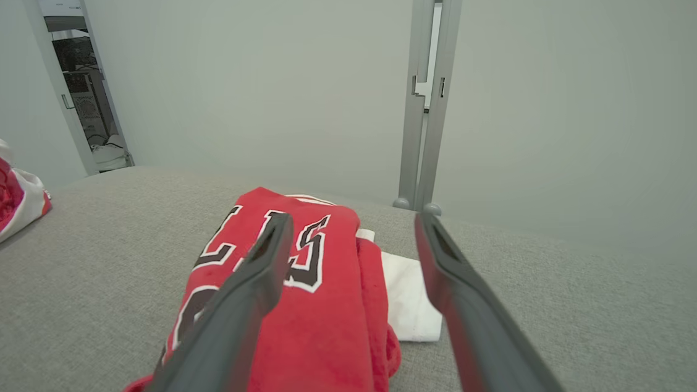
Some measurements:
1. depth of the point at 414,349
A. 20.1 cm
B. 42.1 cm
A. 20.1 cm
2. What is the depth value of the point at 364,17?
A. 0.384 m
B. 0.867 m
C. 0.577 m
C. 0.577 m
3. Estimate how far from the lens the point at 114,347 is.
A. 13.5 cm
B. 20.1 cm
B. 20.1 cm
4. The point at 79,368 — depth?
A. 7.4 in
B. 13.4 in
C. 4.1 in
A. 7.4 in
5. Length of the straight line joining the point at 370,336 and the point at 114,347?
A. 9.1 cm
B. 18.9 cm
B. 18.9 cm
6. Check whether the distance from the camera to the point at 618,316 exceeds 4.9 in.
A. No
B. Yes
B. Yes
